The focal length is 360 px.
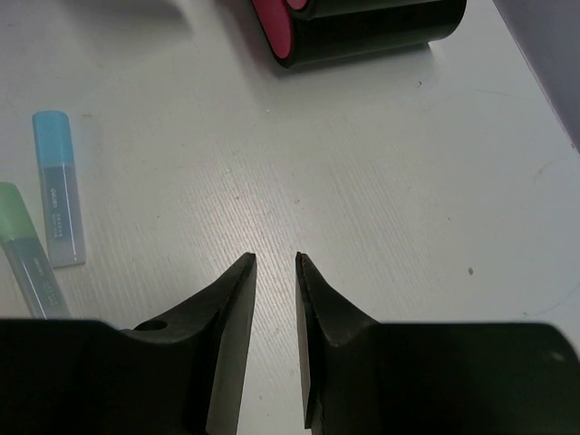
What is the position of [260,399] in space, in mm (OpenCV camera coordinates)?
(-23, 137, 274)

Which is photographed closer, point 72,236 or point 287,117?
point 72,236

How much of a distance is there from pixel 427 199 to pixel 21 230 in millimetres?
346

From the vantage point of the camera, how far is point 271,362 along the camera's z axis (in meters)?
0.282

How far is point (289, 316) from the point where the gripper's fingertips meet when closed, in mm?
157

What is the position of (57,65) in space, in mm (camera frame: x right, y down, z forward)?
(-194, -131, 293)

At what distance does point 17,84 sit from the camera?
0.922ft

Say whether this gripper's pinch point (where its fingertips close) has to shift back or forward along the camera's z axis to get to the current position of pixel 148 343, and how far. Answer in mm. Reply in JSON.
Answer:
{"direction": "back", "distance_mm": 107}

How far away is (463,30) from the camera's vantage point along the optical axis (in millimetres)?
425

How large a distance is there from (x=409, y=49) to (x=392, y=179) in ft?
0.534

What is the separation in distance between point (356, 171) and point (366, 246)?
2.89 inches

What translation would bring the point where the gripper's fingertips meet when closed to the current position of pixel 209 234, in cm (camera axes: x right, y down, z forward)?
(-6.0, -0.7, 14.3)

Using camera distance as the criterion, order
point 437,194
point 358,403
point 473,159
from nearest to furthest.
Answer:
point 358,403 → point 437,194 → point 473,159

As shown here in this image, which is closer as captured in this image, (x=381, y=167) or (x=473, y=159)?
(x=381, y=167)

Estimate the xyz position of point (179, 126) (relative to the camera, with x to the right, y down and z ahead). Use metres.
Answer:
(-0.096, -0.084, 0.308)

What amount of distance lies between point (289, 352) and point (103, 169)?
21.0 cm

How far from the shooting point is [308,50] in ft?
1.027

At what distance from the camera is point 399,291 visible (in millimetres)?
325

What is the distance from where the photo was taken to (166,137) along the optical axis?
0.302 metres

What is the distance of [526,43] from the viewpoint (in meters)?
0.452

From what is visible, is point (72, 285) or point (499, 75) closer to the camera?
point (72, 285)

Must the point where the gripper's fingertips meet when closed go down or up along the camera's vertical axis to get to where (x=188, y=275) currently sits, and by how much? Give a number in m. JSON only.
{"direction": "down", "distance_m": 0.025}

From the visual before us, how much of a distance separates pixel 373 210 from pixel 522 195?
18.7 cm

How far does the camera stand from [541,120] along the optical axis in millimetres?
425

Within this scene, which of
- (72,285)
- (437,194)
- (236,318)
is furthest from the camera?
(437,194)

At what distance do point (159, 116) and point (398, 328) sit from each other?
1.033 ft

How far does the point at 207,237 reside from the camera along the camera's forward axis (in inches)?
11.47
